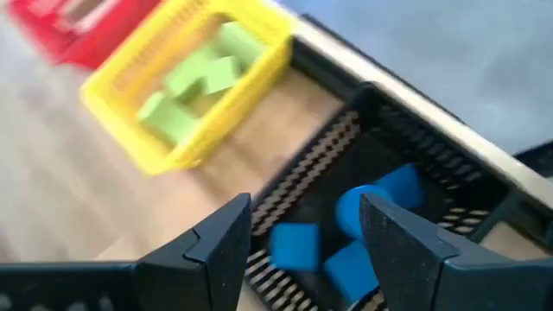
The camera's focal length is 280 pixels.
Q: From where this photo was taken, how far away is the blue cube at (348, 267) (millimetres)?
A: 183 millimetres.
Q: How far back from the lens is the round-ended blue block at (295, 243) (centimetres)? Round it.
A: Somewhere near 19 centimetres.
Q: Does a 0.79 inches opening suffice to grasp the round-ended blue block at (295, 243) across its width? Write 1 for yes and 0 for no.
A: 0
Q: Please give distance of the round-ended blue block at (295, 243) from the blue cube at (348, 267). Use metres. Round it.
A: Around 0.04 metres, point to point.
